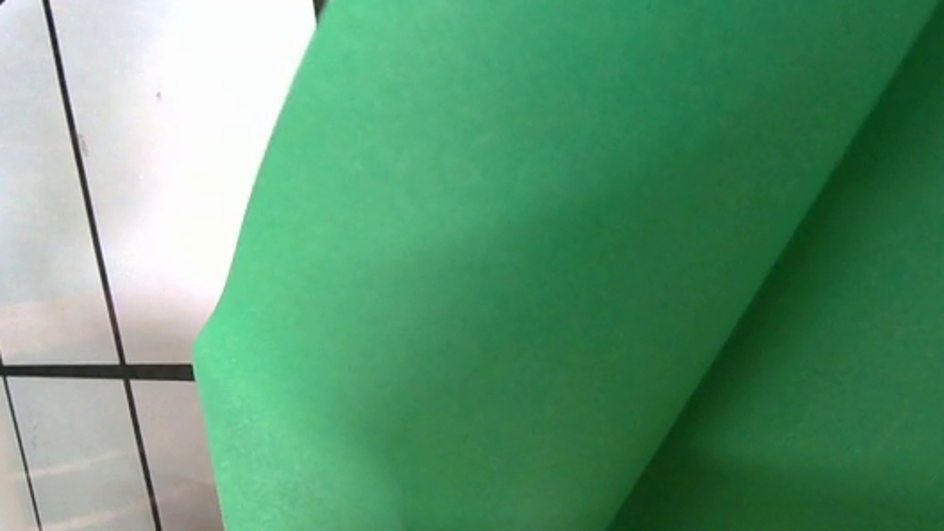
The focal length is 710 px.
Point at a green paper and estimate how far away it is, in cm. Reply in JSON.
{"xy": [562, 133], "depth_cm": 6.3}
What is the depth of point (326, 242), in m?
0.075
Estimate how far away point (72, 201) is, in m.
0.178
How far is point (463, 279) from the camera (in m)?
0.072
